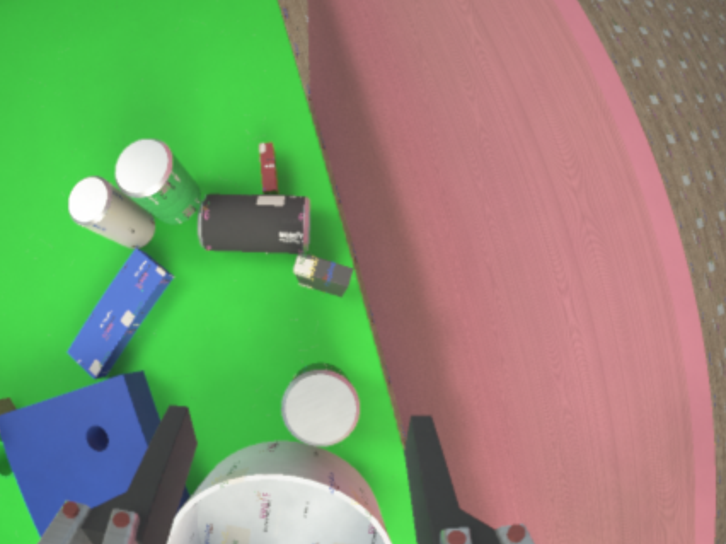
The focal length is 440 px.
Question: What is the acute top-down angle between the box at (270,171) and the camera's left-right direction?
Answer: 83 deg

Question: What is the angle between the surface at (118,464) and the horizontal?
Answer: 0 deg

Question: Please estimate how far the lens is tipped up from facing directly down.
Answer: 10 deg

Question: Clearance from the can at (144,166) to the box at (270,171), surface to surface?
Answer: 3.2 inches

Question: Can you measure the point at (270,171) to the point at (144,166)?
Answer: 6.0 inches

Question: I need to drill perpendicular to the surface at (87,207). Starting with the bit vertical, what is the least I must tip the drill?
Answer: 0 deg

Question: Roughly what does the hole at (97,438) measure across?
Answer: 1.2 inches

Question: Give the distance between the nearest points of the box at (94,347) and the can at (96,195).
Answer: 0.3 inches

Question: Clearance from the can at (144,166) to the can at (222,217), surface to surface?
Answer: 0.7 inches

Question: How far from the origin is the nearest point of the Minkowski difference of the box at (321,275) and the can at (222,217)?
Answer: 0.6 inches

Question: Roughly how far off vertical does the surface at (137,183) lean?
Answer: 88 deg

